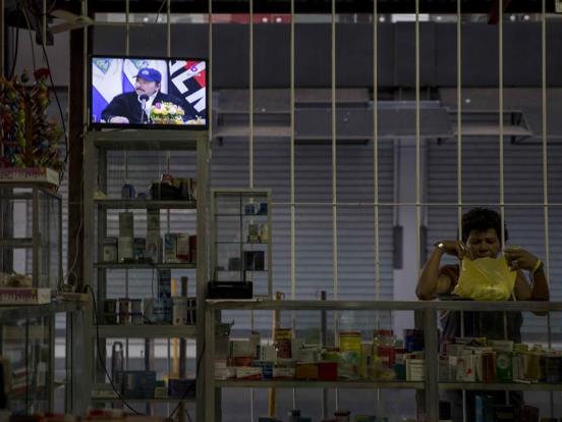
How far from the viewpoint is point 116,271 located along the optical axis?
20.1 ft

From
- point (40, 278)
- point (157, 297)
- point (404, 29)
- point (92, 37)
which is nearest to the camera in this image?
point (40, 278)

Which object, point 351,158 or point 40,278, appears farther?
point 351,158

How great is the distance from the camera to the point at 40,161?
556cm

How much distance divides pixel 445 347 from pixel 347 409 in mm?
677

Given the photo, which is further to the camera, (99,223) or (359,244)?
(359,244)

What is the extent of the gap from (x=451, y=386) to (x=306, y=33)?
6.90m

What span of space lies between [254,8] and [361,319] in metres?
2.77

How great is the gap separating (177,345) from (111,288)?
6.54m

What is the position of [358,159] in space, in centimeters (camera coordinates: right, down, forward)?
(104, -69, 1388)

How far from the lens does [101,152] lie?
20.2 ft

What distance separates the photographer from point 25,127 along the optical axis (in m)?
5.55

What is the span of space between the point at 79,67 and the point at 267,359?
2.66 metres

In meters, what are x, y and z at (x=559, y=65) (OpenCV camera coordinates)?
(3.19, -1.66, 11.85)

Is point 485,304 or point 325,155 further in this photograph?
point 325,155

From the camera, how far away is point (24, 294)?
487 centimetres

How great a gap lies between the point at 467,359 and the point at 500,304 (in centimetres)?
35

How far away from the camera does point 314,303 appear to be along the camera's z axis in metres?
5.63

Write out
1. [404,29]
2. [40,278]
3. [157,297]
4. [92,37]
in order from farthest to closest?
[404,29] → [92,37] → [157,297] → [40,278]

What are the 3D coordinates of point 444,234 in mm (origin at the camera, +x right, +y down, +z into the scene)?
(2158, 316, 13696)

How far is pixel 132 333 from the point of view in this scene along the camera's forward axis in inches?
235

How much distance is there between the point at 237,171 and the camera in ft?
45.2

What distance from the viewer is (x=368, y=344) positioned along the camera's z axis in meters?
5.68
